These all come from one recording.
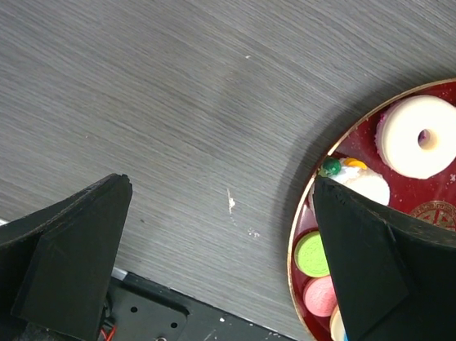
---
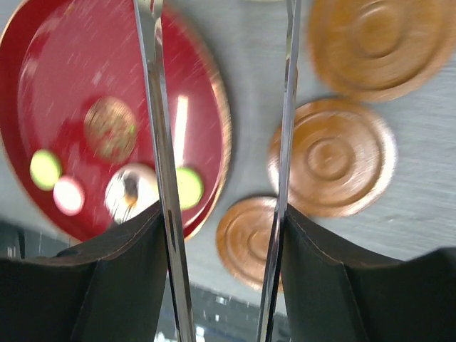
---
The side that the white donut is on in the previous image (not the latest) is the right.
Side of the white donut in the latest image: left.
